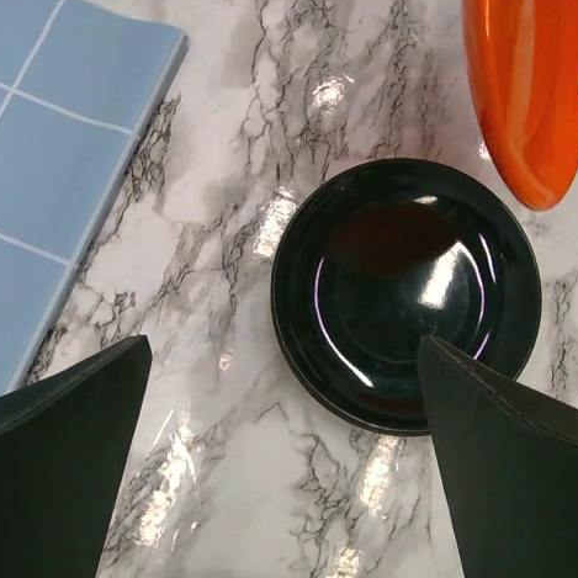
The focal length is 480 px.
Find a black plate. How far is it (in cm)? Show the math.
Pixel: (402, 250)
Edges: (289, 362), (514, 220)
Span in pixels = √((514 − 289)² + (362 − 220)²) = 266 px
Physical span ≈ 14.9 cm
Distance = focal length × physical span ÷ span in pixels = 480 × 14.9 ÷ 266 = 26.9 cm
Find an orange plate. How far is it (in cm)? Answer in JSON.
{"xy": [534, 36], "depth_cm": 20.0}
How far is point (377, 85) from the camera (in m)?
0.30
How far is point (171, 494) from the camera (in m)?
0.26
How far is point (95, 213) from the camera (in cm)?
27.0
